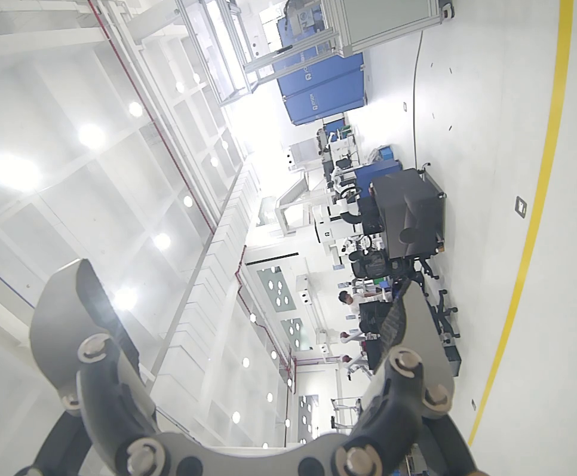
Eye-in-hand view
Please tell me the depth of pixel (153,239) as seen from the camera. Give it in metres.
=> I'd say 4.970m.
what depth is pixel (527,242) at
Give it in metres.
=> About 1.688m.
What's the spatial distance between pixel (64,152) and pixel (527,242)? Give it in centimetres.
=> Somewhere around 495.0cm.
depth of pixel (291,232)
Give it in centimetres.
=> Estimated at 741.3cm.
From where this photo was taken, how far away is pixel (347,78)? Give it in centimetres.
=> Close to 457.0cm.
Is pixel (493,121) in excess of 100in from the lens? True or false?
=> False.
